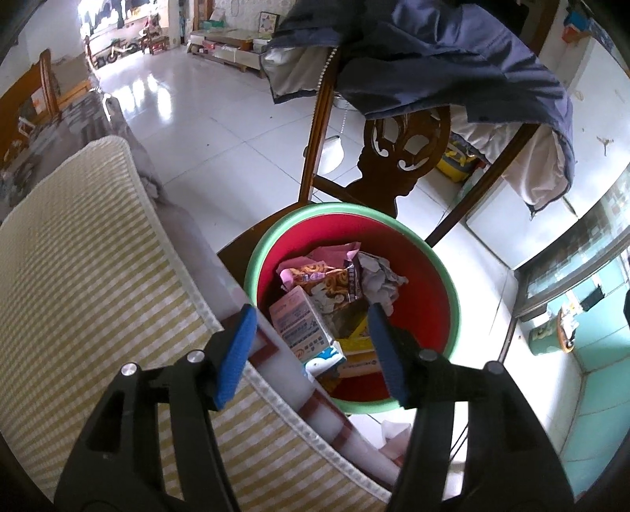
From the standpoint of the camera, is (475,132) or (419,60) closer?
(419,60)

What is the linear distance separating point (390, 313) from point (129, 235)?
0.327m

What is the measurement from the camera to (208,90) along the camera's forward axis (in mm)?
1745

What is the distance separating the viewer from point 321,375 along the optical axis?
0.243 m

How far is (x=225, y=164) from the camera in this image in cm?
125.2

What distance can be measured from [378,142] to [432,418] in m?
0.484

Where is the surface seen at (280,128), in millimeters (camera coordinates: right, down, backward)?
(-229, -804, -1492)

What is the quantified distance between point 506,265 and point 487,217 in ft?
1.259

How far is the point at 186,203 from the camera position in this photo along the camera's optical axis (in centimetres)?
107.9

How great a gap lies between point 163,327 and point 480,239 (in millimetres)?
1659

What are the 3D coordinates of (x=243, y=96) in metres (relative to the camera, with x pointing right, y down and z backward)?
(-0.601, -1.272, -1.698)

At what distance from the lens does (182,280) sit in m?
0.144

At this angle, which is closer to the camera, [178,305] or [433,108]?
[178,305]

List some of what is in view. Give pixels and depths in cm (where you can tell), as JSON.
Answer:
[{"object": "red basin", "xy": [425, 283], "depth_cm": 30.6}, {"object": "navy jacket", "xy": [453, 59]}]

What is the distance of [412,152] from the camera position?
0.444 meters

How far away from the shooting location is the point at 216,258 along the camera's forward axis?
189 mm

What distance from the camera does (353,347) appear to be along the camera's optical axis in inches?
10.73

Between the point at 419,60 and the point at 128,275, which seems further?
the point at 419,60
